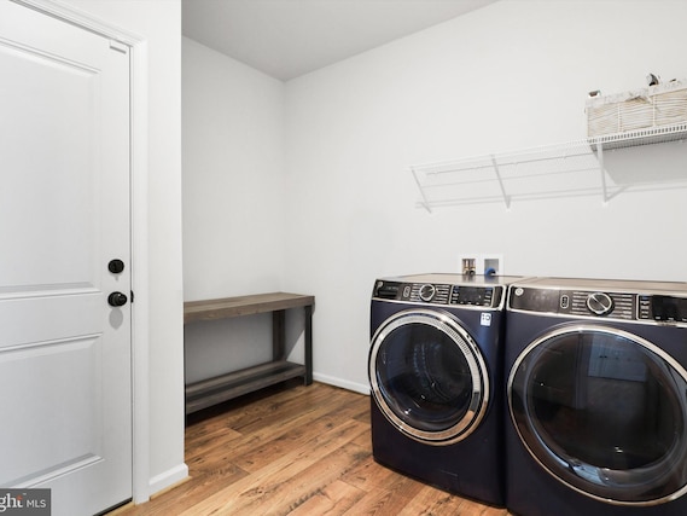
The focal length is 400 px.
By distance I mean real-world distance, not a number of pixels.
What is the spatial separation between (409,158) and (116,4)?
5.79ft

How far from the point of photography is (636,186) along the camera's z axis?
1905 millimetres

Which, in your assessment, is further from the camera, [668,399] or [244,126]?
[244,126]

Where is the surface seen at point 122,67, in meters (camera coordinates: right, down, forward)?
(-0.91, -0.79, 1.68)

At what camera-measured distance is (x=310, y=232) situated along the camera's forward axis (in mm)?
3270

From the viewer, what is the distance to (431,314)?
1754 mm

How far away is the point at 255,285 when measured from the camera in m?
3.24

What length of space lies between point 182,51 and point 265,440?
8.31 ft

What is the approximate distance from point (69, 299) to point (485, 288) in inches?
65.1

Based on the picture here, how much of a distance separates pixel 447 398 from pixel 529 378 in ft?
1.27

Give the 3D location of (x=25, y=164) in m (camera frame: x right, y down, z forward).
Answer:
(-1.13, -0.33, 1.46)

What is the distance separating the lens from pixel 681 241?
5.89 ft

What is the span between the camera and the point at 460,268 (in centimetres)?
248

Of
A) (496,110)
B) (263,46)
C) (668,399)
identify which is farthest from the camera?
(263,46)

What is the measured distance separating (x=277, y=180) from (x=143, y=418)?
7.02ft

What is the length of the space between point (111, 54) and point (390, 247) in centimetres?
188

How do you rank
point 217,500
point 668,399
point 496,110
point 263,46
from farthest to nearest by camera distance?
point 263,46 > point 496,110 > point 217,500 > point 668,399

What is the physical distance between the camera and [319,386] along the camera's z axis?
3.18 meters

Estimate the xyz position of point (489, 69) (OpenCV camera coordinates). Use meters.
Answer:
(0.86, -1.11, 2.35)

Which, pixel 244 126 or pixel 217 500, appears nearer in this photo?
pixel 217 500

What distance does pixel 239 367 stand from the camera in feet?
10.2

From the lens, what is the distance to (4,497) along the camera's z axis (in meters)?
1.43

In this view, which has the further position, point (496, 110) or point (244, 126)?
point (244, 126)
